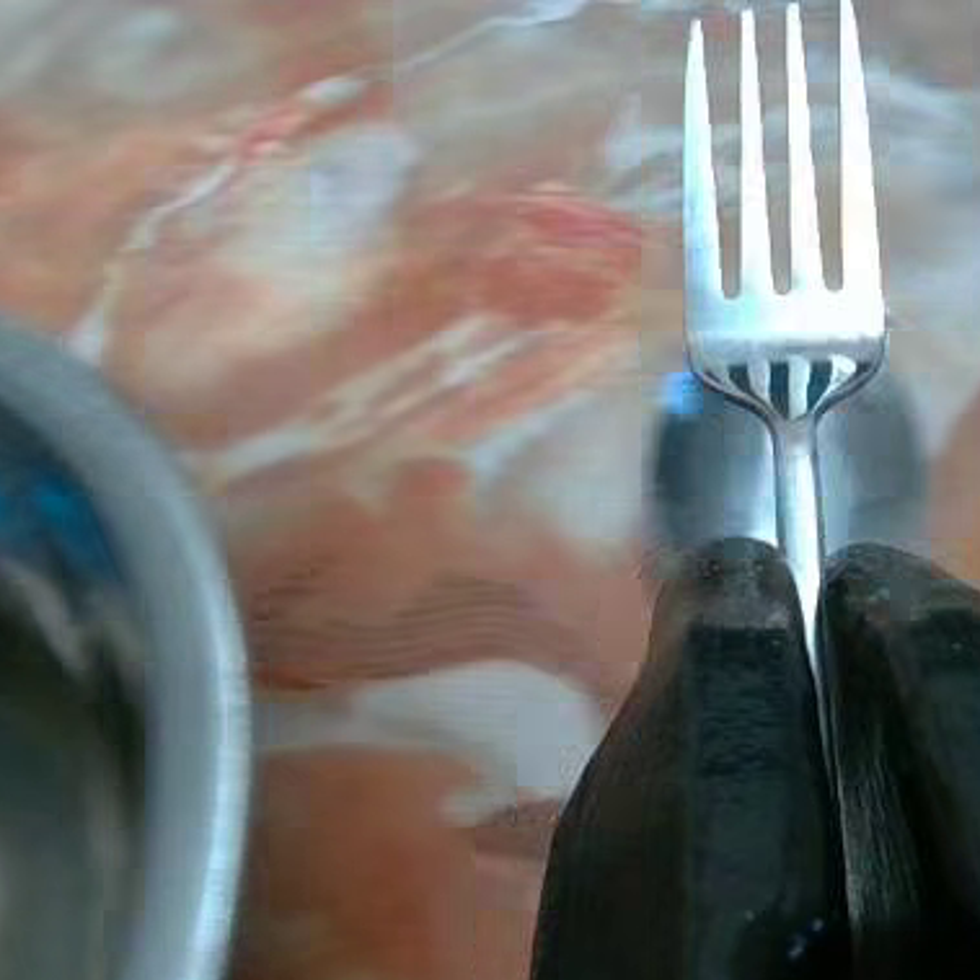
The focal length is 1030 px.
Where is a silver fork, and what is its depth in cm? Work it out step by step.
Position in the image: (792, 350)
Opposite edges: (689, 341), (882, 325)
Apparent span = √((882 − 689)² + (341 − 325)²) = 194 px
Real span ≈ 2.6 cm
Depth = focal length × real span ÷ apparent span = 1030 × 2.6 ÷ 194 = 13.8 cm
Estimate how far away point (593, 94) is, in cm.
23.6
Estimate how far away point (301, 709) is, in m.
0.143
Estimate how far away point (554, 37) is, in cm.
25.5
